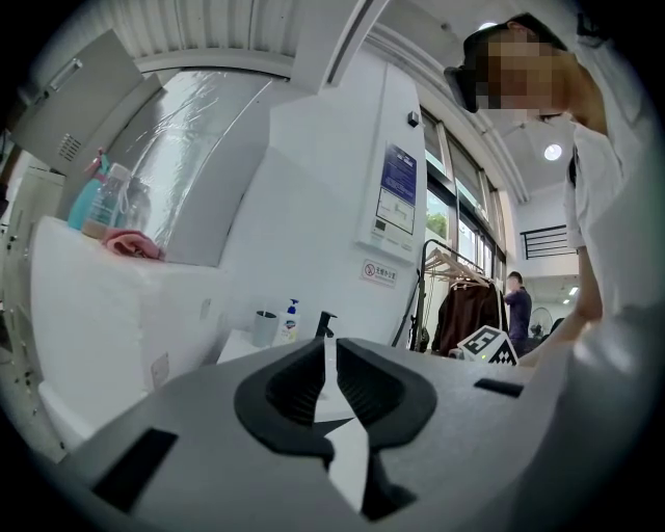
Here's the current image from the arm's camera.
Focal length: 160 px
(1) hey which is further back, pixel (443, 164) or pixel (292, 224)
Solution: The farther one is pixel (443, 164).
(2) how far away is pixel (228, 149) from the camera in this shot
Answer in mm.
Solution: Looks like 353 millimeters.
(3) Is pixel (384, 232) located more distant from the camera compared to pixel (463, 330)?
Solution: No.
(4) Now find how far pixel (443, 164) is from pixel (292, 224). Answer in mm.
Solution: About 2865 millimeters apart.
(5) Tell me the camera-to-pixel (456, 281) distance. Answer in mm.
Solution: The depth is 1271 millimeters.
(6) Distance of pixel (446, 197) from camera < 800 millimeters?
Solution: No.
